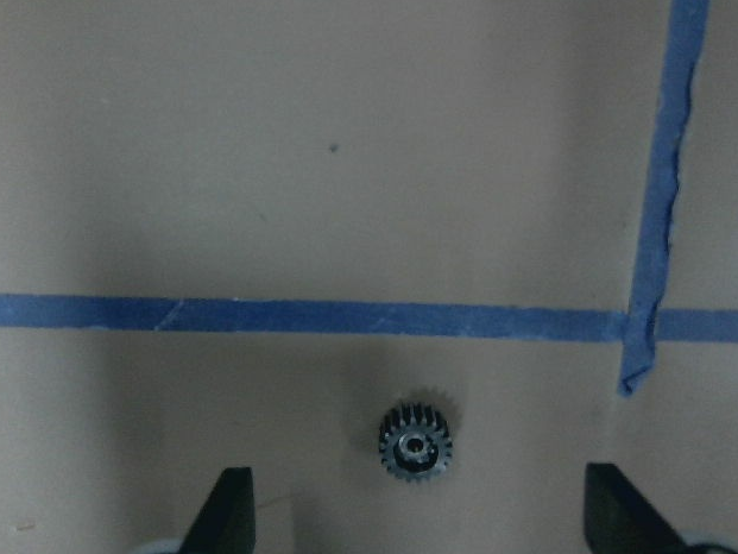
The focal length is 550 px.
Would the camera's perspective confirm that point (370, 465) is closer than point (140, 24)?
No

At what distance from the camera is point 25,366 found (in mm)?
169

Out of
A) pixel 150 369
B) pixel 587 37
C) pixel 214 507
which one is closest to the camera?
pixel 214 507

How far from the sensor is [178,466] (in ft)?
0.576

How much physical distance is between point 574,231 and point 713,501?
102mm

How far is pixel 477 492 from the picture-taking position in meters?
0.176

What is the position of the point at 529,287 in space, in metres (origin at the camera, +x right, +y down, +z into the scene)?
(0.047, 0.003, 0.162)

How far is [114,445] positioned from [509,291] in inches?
5.18

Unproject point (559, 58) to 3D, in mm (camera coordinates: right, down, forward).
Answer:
(51, -59, 148)

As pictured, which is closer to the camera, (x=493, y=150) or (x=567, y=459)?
(x=493, y=150)

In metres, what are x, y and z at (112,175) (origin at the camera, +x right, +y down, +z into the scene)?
(-0.072, -0.029, 0.156)

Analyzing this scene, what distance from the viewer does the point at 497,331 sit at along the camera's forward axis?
164 mm

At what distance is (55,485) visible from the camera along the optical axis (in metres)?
0.177

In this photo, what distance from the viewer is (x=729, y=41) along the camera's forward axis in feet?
0.480

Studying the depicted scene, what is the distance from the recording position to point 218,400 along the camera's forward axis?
170mm

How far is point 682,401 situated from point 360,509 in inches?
4.19

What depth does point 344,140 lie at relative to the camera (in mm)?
153

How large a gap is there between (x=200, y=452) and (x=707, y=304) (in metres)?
0.161

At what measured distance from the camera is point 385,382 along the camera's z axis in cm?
16.9

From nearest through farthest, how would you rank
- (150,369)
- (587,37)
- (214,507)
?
1. (214,507)
2. (587,37)
3. (150,369)

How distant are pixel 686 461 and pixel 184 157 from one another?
0.179m

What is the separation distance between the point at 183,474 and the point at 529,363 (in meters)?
0.114
